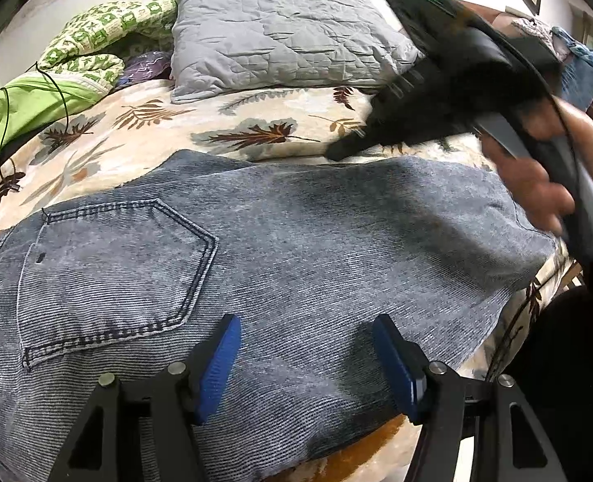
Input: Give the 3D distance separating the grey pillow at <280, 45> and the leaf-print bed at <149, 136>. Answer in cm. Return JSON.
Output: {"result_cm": 32.2}
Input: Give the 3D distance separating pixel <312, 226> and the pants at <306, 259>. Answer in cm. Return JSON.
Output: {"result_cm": 2.9}
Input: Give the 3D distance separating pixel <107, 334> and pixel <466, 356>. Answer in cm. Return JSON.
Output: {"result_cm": 18.7}
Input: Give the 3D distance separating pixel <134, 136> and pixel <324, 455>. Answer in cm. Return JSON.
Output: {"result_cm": 39.8}
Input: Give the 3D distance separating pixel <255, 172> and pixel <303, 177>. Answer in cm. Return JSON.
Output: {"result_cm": 4.0}
